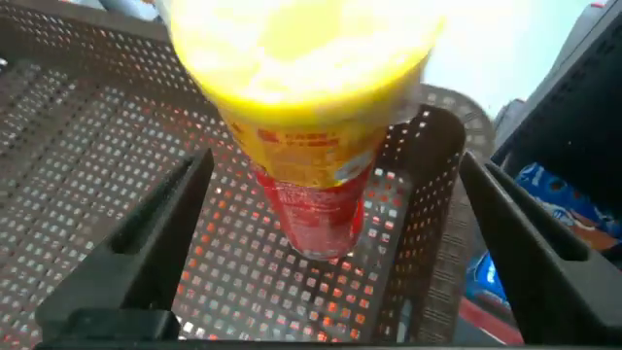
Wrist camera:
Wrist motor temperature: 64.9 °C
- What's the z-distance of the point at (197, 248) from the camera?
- 11.3 inches
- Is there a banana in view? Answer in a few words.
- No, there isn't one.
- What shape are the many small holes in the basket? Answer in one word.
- Round
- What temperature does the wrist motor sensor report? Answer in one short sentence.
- The wrist motor is at 64.9 °C.
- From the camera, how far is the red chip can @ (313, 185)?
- 4.1 inches
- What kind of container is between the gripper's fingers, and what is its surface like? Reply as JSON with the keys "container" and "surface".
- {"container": "basket", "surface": "perforated"}
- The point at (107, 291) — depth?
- 2.7 inches
